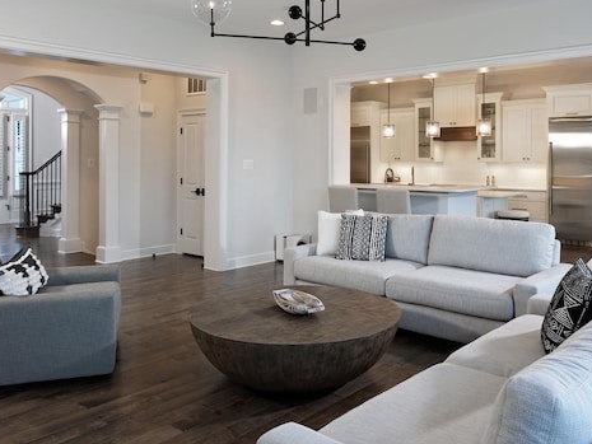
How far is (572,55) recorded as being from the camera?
5.05 m

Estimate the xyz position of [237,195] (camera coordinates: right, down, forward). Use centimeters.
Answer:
(-72, -33, 703)

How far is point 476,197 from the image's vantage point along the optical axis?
25.3 ft

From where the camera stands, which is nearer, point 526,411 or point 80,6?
point 526,411

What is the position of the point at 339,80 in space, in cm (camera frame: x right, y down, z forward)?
(54, -175, 693)

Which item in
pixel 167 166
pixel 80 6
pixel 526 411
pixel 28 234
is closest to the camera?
pixel 526 411

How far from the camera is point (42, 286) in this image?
3753mm

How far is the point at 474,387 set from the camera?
211cm

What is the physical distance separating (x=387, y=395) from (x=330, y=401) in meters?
1.02

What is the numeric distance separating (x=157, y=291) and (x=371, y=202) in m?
2.84

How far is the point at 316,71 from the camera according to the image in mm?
7164

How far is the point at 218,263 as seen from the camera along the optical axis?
6.95 meters

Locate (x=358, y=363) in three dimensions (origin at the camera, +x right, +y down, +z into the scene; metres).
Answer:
(0.33, 0.73, 2.92)

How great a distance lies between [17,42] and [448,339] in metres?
4.48

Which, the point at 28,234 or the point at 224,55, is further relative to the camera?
the point at 28,234

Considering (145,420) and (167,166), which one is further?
(167,166)

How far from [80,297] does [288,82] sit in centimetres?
486

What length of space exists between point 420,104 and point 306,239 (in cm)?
477

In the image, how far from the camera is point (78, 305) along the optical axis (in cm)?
329

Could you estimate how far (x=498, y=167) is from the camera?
9439 mm

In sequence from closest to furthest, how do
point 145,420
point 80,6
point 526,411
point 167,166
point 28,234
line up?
point 526,411 → point 145,420 → point 80,6 → point 167,166 → point 28,234

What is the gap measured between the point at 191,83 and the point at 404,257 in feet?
14.8

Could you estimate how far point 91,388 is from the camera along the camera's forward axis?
3272mm
